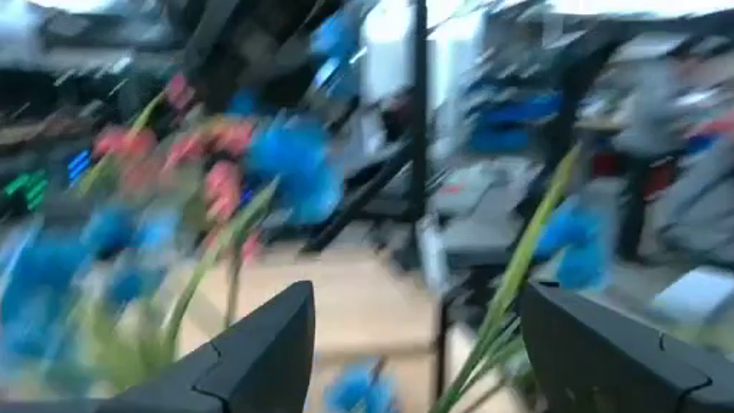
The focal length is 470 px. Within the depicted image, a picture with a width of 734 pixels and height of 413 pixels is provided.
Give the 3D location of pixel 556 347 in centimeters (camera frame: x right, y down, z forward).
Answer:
(3.6, 2.7, 8.8)

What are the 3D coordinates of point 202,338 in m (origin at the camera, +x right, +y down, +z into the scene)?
(-0.118, 0.095, 0.333)

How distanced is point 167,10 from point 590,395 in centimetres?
39.2

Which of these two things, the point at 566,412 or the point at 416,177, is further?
the point at 416,177

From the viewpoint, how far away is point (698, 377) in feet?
0.197

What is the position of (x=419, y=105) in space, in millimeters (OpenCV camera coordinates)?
(91, -173, 806)

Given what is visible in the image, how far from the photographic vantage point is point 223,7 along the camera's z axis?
0.350 meters

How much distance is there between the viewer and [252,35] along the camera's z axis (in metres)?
0.364

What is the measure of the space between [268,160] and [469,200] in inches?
41.89

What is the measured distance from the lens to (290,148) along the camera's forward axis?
0.155 meters

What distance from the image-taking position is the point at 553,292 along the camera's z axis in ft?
0.310

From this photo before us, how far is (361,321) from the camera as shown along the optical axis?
1.176 feet

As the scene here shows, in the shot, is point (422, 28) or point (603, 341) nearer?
point (603, 341)

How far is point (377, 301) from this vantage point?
0.394 metres

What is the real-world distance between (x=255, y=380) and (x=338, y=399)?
0.191 metres

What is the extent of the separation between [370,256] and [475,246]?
498 millimetres

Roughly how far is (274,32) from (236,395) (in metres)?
0.352

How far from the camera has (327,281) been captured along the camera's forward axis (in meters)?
0.438

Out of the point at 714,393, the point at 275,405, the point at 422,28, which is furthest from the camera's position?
the point at 422,28

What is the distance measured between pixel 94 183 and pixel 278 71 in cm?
27.6

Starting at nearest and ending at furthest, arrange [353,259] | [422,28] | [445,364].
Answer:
1. [445,364]
2. [353,259]
3. [422,28]

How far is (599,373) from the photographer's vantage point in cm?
7.5

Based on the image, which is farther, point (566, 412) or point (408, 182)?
point (408, 182)
